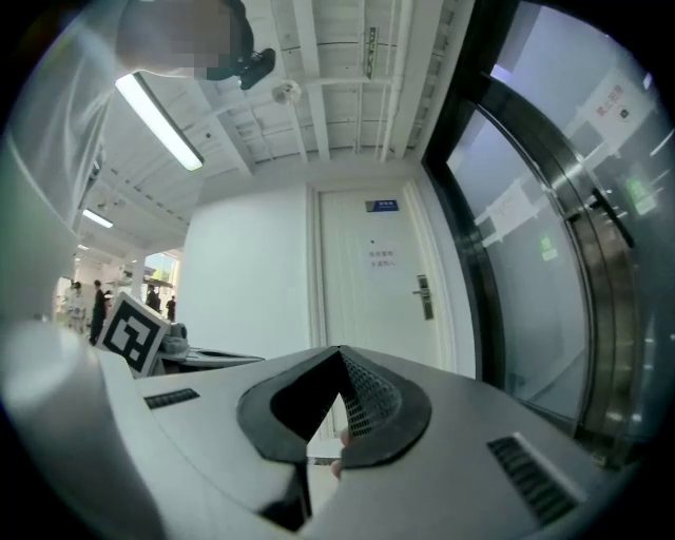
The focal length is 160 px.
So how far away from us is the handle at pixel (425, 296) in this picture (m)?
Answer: Estimated at 1.078 meters.
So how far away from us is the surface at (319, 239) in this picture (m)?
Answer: Estimated at 1.232 meters.
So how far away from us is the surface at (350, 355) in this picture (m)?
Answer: Estimated at 0.093 meters.
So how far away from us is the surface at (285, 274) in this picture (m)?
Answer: Estimated at 1.154 meters.
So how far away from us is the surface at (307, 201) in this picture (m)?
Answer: Estimated at 1.307 meters.
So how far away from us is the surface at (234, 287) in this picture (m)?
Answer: Estimated at 1.150 meters.
